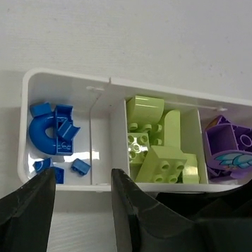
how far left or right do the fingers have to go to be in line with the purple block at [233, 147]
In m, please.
0.134 right
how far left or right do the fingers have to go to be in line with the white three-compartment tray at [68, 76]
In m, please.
0.019 left
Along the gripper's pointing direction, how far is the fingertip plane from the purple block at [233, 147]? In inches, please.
3.1
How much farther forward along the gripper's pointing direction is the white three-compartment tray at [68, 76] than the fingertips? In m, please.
0.108
